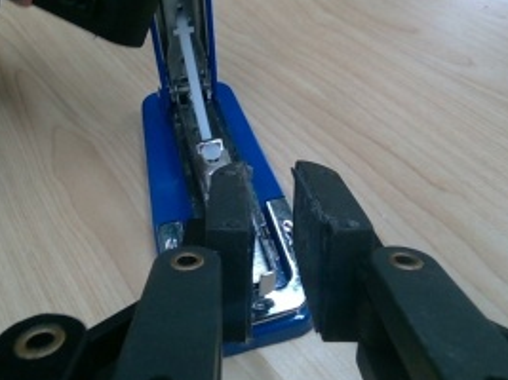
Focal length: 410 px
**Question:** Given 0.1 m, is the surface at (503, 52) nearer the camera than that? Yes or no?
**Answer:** no

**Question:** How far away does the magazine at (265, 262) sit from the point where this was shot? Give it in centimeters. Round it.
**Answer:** 15 cm

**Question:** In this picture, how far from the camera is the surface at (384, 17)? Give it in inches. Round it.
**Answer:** 11 in

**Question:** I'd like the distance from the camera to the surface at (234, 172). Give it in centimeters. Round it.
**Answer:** 10 cm

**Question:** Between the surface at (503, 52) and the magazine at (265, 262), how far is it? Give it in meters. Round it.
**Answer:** 0.22 m

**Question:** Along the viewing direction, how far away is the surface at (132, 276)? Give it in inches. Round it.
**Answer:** 7 in

